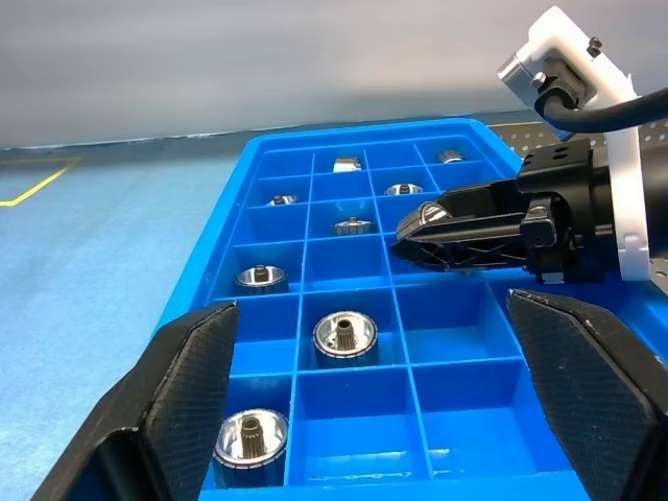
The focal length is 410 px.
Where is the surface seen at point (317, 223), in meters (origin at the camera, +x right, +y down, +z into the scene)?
(-0.011, -0.021, 0.296)

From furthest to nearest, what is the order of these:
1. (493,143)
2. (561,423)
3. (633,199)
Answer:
1. (493,143)
2. (633,199)
3. (561,423)

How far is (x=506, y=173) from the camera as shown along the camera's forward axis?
0.29 m

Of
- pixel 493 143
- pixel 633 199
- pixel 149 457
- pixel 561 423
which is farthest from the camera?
pixel 493 143

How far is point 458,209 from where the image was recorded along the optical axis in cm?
21.0

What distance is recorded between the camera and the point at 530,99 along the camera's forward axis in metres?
0.17

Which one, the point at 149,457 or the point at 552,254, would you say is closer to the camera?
the point at 149,457

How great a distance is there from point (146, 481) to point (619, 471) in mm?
74

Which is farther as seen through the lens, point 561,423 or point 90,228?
point 90,228

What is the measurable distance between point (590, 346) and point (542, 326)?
0.02 metres

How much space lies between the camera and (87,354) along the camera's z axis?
25.8 cm

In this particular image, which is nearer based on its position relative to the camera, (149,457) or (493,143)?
(149,457)

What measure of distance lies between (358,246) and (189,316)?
0.18m

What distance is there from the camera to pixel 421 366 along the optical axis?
17.9cm

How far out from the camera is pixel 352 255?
0.861 feet

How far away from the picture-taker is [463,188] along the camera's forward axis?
208mm

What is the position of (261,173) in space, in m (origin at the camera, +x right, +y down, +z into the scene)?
(-0.064, -0.070, 0.366)

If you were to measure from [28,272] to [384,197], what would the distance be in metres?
0.30

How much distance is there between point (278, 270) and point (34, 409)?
0.15 meters

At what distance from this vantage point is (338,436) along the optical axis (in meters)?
0.19

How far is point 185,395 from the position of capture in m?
0.07

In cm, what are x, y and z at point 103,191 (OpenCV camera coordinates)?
(-26.7, -7.2, 47.7)

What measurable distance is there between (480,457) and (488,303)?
0.07m
